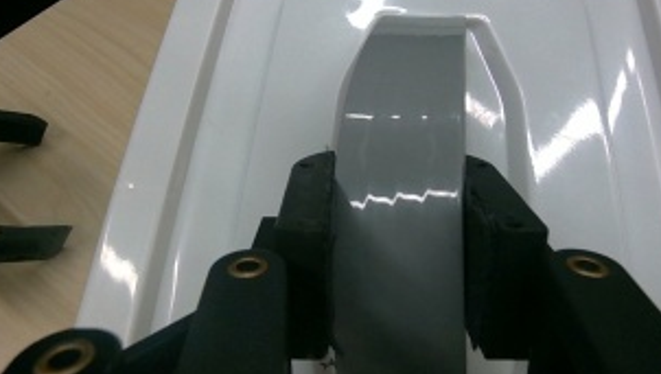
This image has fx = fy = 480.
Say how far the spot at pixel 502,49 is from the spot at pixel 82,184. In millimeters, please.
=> 290 mm
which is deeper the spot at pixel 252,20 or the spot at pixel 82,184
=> the spot at pixel 82,184
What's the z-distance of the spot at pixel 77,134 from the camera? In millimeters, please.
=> 353 mm
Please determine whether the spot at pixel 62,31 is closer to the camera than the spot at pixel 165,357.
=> no
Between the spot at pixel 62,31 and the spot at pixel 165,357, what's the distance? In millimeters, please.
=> 438 mm
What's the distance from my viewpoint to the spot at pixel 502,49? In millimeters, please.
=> 155 mm
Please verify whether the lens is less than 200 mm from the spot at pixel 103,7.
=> no
